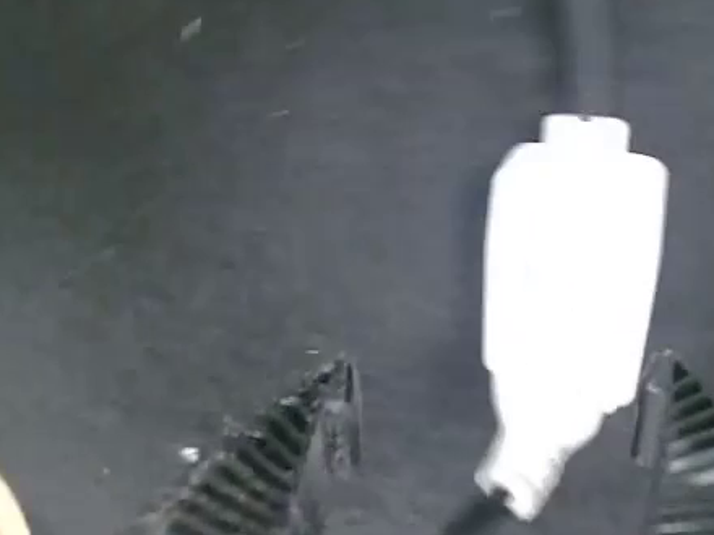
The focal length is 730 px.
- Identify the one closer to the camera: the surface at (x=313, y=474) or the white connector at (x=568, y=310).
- The surface at (x=313, y=474) is nearer.
